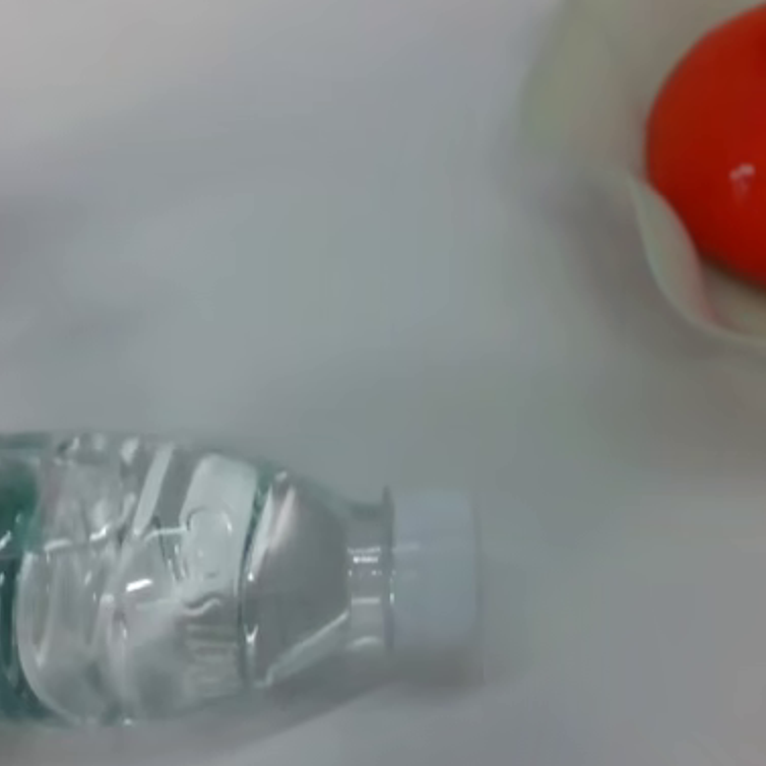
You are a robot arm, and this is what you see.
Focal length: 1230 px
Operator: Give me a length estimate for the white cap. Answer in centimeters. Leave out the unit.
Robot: 3.3
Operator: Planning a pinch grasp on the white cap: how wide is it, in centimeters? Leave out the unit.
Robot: 1.7
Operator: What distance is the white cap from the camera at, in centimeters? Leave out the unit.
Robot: 24.3
